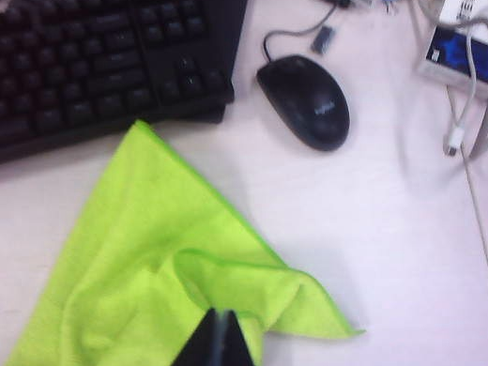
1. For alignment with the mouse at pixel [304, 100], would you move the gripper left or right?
Right.
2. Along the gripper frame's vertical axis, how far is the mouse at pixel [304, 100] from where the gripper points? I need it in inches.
2.8 in down.
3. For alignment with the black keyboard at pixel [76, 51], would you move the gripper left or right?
Left.
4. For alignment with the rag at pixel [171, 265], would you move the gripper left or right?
Left.
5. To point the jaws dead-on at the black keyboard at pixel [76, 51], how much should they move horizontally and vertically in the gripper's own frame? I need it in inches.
6.0 in left; 1.1 in down.
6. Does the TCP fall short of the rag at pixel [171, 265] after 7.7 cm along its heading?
Yes.
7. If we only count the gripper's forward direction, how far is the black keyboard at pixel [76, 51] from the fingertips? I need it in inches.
Around 11.6 in.
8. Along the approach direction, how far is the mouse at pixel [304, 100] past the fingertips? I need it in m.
Around 0.291 m.
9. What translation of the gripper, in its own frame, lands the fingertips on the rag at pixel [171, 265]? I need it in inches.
2.3 in left; 5.7 in down; 6.3 in forward.
